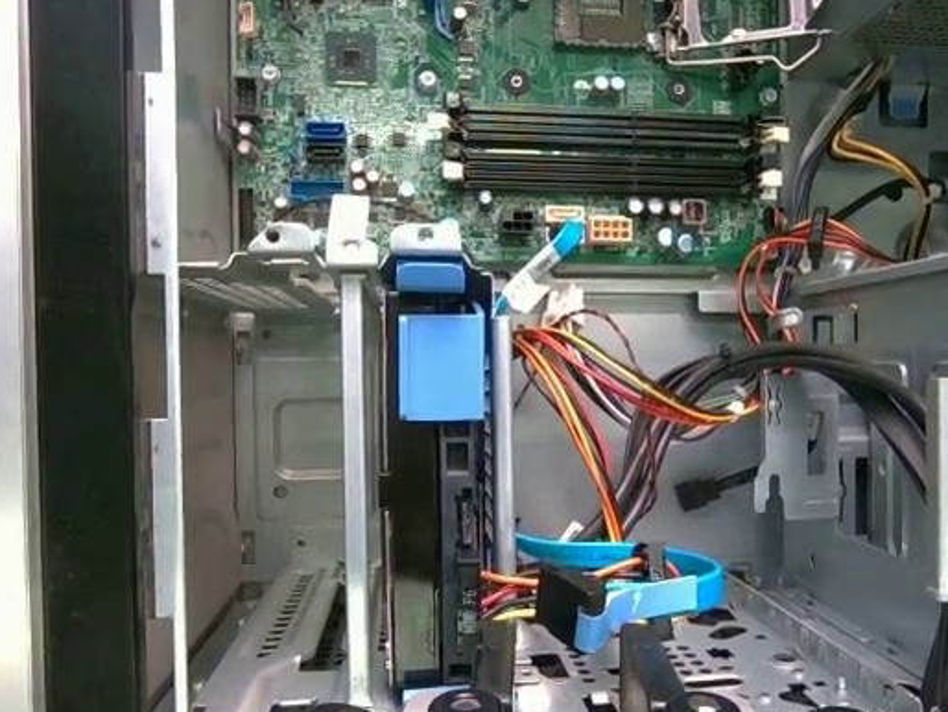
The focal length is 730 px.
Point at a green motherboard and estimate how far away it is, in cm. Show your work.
Pixel: (404, 47)
Edge pixels: (237, 94), (777, 94)
Span in pixels = 777 - 237 = 540 px
True span ≈ 23.9 cm
Distance = focal length * true span / span in pixels = 730 * 23.9 / 540 = 32.3 cm
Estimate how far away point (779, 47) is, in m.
0.320
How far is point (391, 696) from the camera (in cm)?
18.1
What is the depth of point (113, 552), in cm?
15.3
